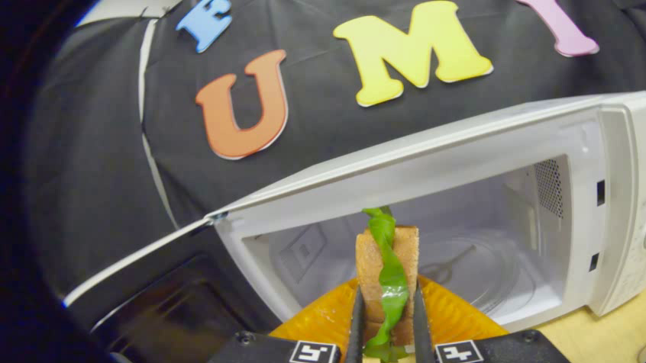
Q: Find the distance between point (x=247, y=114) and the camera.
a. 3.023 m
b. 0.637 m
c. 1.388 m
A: b
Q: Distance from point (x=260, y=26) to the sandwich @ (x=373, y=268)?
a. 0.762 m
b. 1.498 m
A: a
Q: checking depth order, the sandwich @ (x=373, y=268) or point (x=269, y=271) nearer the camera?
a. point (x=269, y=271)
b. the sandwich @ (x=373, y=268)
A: b
